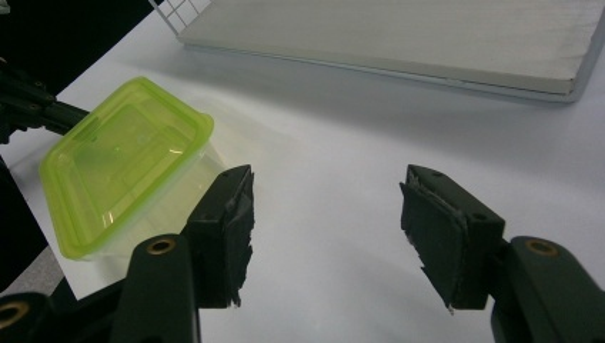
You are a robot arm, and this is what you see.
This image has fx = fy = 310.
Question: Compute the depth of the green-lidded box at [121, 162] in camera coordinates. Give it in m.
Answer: 0.249 m.

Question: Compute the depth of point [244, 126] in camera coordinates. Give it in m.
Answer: 0.255 m.

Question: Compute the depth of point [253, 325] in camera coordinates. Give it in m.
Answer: 0.163 m.

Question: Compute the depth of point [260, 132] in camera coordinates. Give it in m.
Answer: 0.244 m.

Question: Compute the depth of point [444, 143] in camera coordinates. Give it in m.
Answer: 0.177 m.

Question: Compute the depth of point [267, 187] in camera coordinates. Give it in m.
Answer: 0.210 m.

